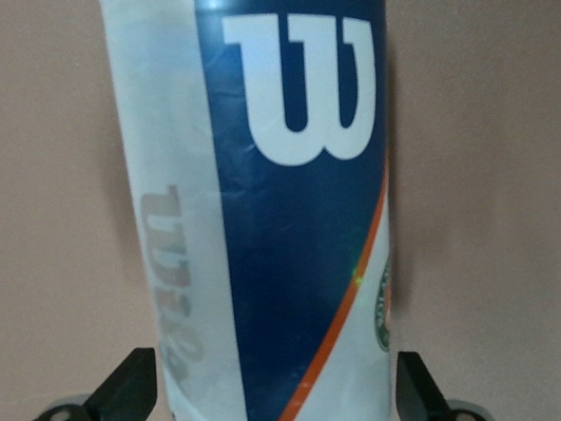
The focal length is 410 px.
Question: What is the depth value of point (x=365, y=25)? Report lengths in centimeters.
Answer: 9.5 centimeters from the camera.

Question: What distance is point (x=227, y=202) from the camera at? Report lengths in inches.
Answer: About 3.7 inches from the camera.

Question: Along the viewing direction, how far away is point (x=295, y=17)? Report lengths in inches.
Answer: Roughly 3.4 inches.

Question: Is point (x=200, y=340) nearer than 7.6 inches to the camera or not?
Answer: yes

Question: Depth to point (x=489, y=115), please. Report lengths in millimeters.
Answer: About 147 millimeters.

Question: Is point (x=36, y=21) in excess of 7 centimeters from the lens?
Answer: yes

